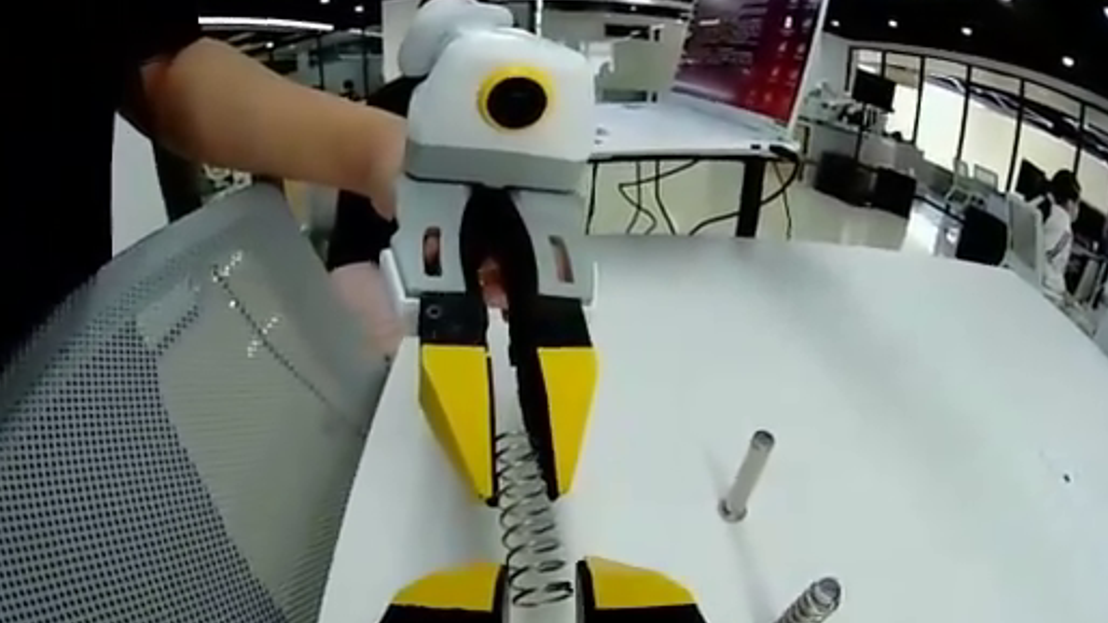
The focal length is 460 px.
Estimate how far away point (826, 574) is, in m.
0.184
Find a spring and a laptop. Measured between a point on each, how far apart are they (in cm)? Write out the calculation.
Spring: pixel (531, 535), depth ≈ 12.7 cm
Laptop: pixel (731, 102), depth ≈ 47.9 cm
Gap across the image ≈ 46.8 cm
Depth gap = 47.9 - 12.7 = 35.2 cm
Total distance = √(gap across the image² + depth gap²) = √(46.8² + 35.2²) = 58.6 cm
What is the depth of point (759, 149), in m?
0.394
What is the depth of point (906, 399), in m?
0.286
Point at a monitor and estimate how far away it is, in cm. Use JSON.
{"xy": [755, 16], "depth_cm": 40.1}
